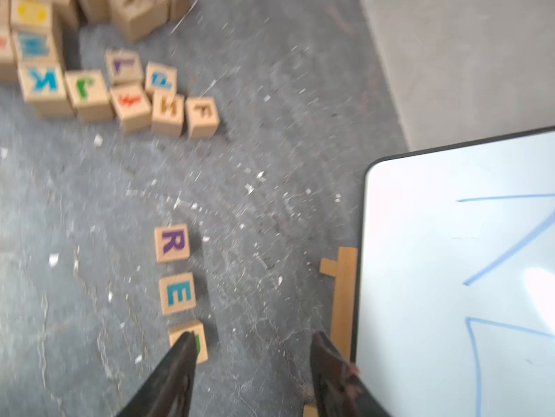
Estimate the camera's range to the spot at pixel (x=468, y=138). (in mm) 407 mm
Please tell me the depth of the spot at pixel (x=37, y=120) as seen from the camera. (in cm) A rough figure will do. 20 cm
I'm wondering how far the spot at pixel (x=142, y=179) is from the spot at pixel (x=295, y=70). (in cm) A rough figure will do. 28 cm
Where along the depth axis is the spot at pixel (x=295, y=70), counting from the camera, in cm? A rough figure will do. 37 cm
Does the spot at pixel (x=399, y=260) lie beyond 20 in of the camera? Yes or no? no
